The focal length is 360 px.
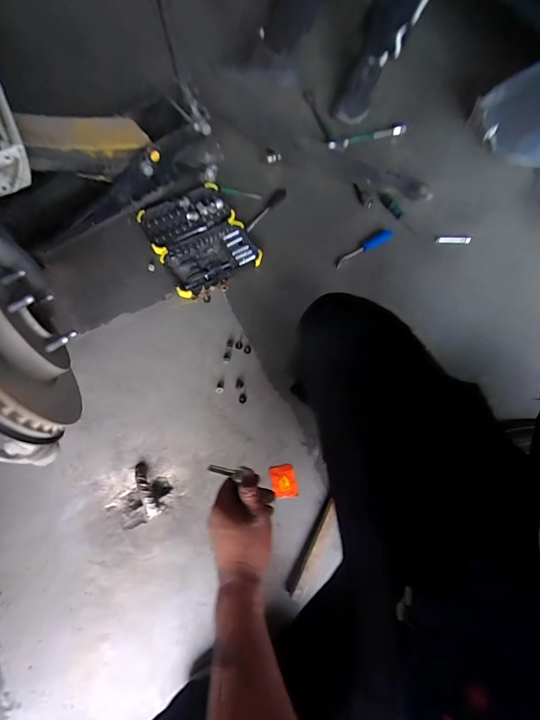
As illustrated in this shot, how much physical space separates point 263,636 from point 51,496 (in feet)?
2.26

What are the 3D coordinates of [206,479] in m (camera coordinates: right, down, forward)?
(-0.151, 0.282, 0.846)

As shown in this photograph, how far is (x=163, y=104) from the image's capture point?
3.590 feet

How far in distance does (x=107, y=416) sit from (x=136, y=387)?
9.6cm

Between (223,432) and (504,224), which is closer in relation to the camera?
(223,432)

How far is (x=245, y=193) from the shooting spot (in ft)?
3.71

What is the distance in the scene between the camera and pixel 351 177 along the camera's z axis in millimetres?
1175

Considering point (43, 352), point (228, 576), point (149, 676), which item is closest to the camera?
point (228, 576)

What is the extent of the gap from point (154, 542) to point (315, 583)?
0.36m

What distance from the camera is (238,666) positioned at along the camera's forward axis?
1.026 ft

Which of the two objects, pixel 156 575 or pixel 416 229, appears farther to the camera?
pixel 416 229

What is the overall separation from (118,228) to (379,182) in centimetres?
81.7

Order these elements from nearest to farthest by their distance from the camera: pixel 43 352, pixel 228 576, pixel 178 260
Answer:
pixel 228 576 → pixel 43 352 → pixel 178 260

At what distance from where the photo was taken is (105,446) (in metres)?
0.85

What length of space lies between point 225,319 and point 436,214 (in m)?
0.74

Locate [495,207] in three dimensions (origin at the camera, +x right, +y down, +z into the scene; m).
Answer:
(0.720, -0.486, 1.198)

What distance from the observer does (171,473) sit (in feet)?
2.83

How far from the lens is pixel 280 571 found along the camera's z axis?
77.0 centimetres

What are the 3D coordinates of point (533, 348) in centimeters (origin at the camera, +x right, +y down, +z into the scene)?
(89.6, -3.8, 126.1)

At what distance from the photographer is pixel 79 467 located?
838 millimetres

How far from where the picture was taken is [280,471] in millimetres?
847

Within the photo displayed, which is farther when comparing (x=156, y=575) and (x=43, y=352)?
(x=156, y=575)

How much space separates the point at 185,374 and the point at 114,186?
0.58m
